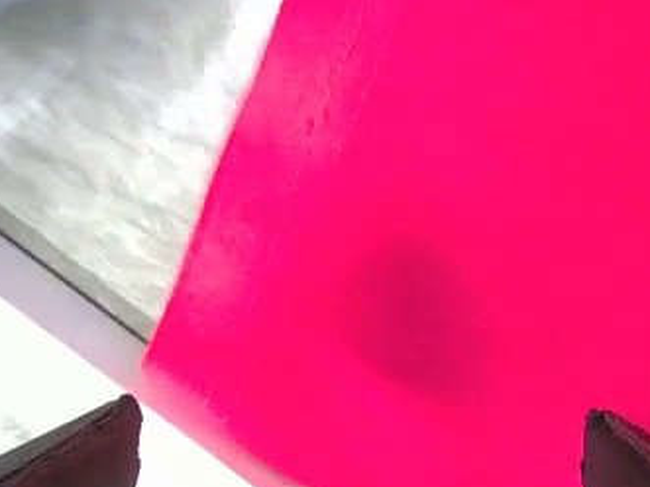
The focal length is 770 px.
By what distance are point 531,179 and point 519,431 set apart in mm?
63

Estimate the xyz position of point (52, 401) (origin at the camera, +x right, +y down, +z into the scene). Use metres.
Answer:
(-0.069, 0.040, 0.196)

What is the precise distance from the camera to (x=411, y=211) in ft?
0.539

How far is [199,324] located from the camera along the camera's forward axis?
19.2 centimetres

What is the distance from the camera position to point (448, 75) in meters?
0.148

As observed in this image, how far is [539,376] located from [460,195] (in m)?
0.046

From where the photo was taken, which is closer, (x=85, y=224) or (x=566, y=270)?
(x=566, y=270)

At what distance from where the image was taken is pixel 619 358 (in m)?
0.161

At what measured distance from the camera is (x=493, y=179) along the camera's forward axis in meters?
0.153

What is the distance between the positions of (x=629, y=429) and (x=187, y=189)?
0.110 meters

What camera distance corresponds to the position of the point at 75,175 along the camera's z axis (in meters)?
0.192

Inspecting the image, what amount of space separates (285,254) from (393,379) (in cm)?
4.0

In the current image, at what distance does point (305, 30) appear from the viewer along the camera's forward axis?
156 mm

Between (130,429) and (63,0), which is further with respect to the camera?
(63,0)

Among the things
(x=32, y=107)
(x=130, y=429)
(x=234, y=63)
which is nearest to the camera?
(x=130, y=429)

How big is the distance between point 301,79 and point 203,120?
0.026 meters

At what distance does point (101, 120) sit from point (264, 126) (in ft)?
0.133

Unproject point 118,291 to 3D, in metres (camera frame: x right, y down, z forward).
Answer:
(-0.053, 0.013, 0.202)

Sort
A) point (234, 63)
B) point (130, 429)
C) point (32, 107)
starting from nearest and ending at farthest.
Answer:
point (130, 429), point (234, 63), point (32, 107)

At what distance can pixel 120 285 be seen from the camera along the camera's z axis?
20.1cm

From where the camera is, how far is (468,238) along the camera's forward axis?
0.162 meters

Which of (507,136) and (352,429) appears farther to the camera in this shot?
(352,429)

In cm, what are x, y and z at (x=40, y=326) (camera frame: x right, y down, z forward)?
(-6.8, 2.0, 19.0)
